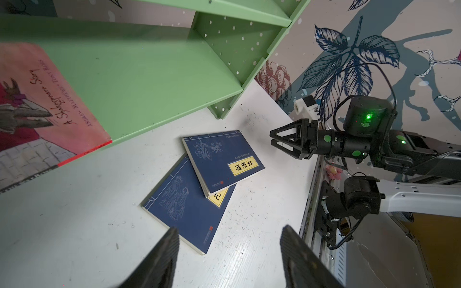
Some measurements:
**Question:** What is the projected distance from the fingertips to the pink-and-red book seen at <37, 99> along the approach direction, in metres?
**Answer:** 0.095 metres

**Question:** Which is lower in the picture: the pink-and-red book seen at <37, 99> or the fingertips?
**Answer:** the fingertips

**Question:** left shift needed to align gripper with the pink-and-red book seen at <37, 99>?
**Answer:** yes

